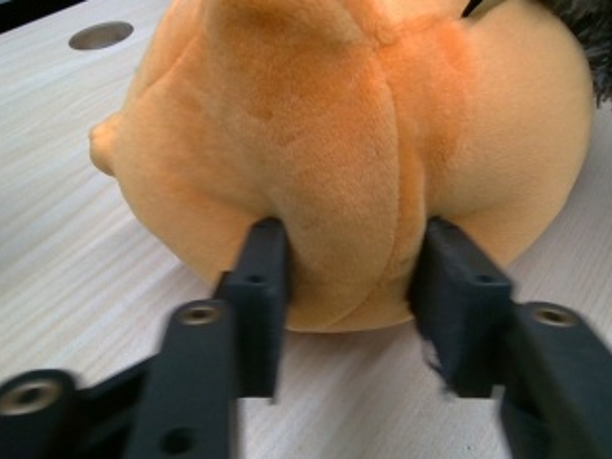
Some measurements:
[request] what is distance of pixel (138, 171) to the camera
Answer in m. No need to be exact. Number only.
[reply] 0.11
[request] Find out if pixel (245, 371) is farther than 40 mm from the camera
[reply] yes
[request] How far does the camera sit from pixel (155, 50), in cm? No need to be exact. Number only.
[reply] 10
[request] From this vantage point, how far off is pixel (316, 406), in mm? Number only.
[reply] 128
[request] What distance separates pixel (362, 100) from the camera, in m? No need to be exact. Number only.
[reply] 0.08
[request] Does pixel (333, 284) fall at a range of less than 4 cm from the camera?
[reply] no
